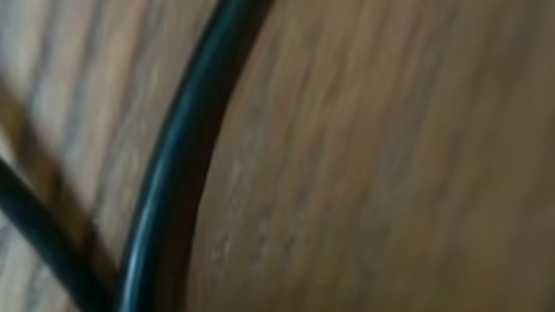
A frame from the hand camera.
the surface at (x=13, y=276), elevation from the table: 0.0 cm
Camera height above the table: 8.5 cm
